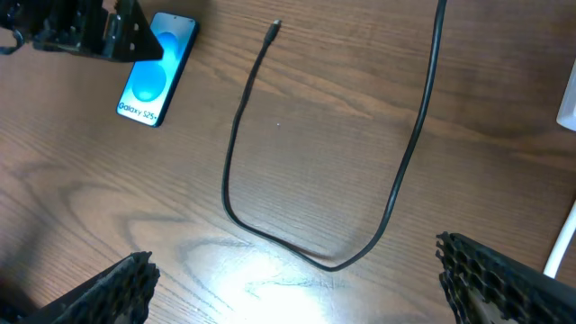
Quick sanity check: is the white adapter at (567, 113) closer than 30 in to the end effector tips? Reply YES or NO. YES.
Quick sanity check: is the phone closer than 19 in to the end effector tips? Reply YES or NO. YES.
